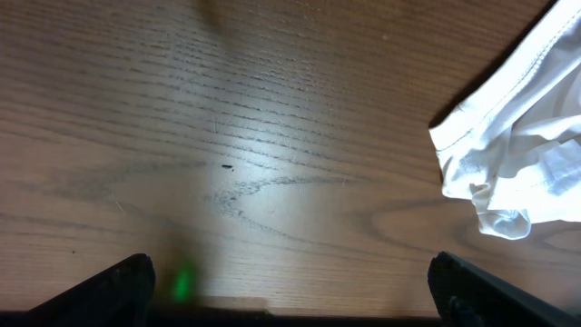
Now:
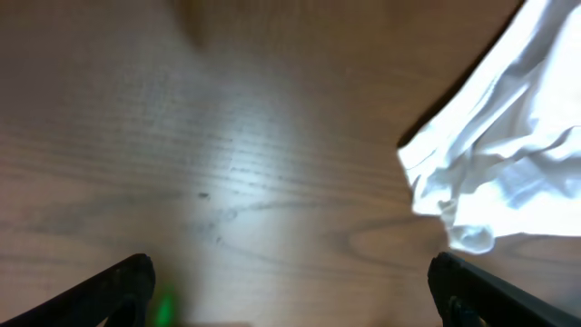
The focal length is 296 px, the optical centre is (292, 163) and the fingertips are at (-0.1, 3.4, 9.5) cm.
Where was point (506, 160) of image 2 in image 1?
[549, 142]
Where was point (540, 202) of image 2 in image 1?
out of view
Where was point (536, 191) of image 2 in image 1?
[579, 177]
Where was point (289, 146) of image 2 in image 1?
[317, 118]
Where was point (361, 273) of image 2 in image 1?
[382, 255]
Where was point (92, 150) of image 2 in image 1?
[115, 113]
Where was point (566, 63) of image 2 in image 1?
out of view
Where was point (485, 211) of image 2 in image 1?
[523, 196]
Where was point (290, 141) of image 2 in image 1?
[318, 112]
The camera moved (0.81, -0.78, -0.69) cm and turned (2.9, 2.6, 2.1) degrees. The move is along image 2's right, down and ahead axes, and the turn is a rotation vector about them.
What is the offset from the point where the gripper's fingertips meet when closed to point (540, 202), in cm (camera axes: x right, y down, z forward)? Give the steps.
Same point in image 1: out of view, so can't triangulate
Depth ~ 19.6 cm
Right of the camera ~ 16.7 cm
Down from the camera ~ 2.6 cm
From the fingertips = (right, down, depth) - fingertips = (16.7, 2.6, 19.6) - (-0.1, 3.4, 9.5) = (16.8, -0.8, 10.1) cm
Between the fingers? no
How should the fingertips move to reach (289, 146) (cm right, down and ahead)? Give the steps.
Same point in image 1: (317, 118)
Lens distortion: small
Without the rotation = (317, 118) rotated by (-2.9, -2.6, -2.1) degrees = (302, 133)
Parallax in x = 302 - 289 = 13 px
Pixels from centre = 302 - 292 = 10 px
Depth = (focal length * move right - pixels from centre * move ahead) / parallax = (296 * 0.81 - 10 * (-0.69)) / 13 = (239.76 - (-6.9)) / 13 = 246.66 / 13 = 19.0 cm
Right of the camera = (x - centre x) * depth / focal length = (289 - 292) * 19.0 / 296 = -0.2 cm
Down from the camera = (y - centre y) * depth / focal length = (146 - 163) * 19.0 / 296 = -1.1 cm
From the fingertips = (right, down, depth) - fingertips = (-0.2, -1.1, 19.0) - (-0.1, 3.4, 9.5) = (-0.1, -4.5, 9.5) cm
Between the fingers? no
